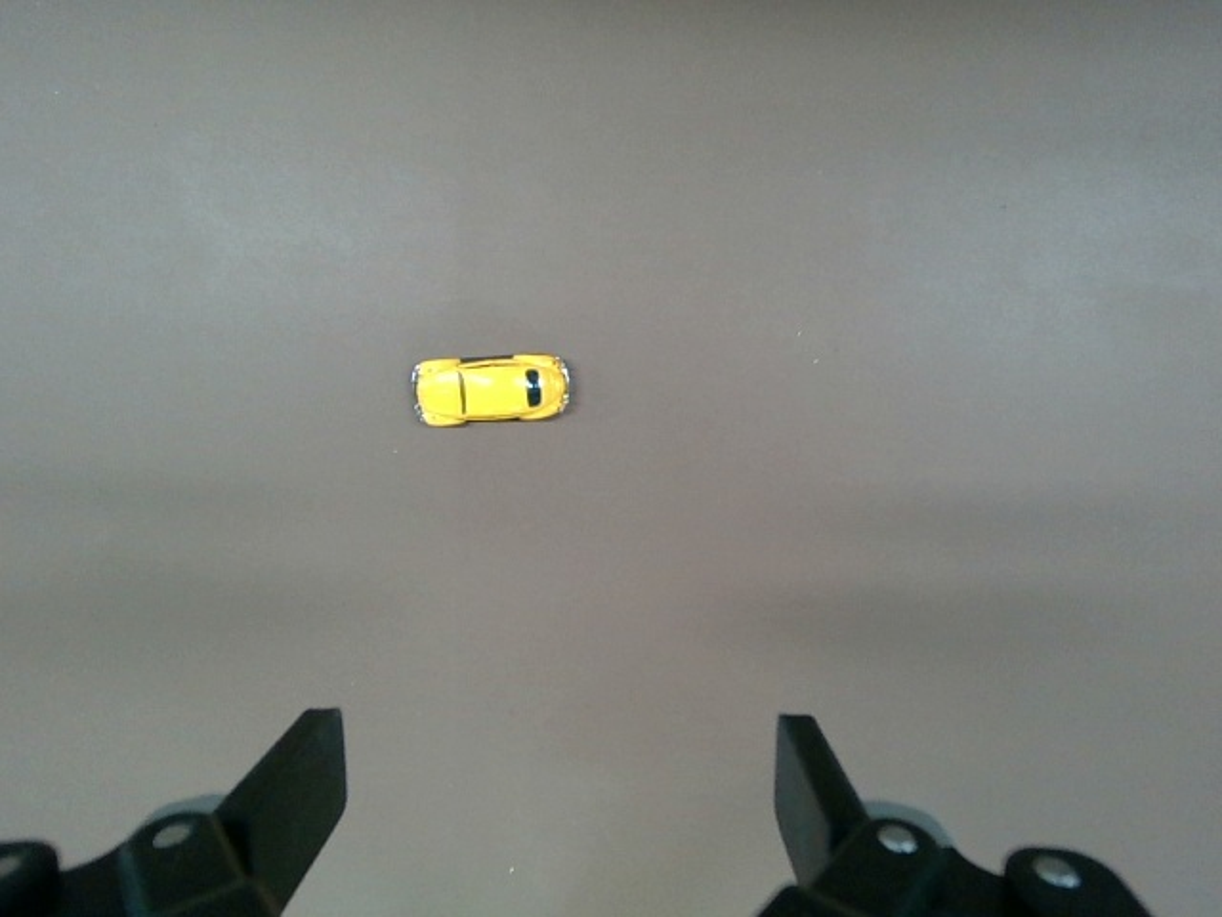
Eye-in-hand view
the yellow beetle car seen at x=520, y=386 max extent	109 mm
